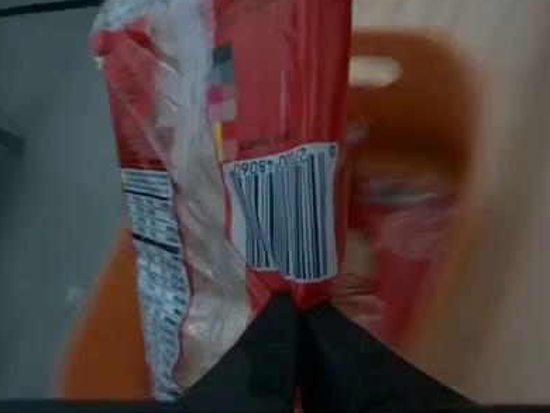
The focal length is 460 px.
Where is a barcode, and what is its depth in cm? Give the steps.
Pixel: (279, 183)
Opposite edges: (280, 155), (280, 272)
Apparent size = 272 - 155 = 117 px
True size ≈ 2.7 cm
Depth = focal length * true size / apparent size = 460 * 2.7 / 117 = 10.6 cm
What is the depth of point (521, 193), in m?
0.30
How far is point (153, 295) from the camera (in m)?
0.16
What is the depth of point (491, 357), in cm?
27.8
